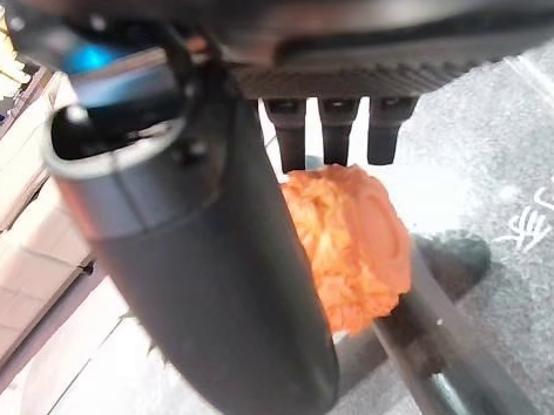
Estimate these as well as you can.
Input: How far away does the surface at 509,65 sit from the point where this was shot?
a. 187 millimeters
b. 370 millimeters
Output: a. 187 millimeters
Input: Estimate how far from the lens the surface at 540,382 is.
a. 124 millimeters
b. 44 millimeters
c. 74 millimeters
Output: a. 124 millimeters
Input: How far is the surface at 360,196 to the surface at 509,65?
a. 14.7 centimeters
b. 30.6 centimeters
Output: a. 14.7 centimeters
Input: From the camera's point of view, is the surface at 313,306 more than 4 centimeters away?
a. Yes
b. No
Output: a. Yes
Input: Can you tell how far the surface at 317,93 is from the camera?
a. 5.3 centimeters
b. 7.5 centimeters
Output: b. 7.5 centimeters
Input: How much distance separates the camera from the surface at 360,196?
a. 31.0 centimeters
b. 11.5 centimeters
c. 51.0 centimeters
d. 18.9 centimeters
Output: b. 11.5 centimeters
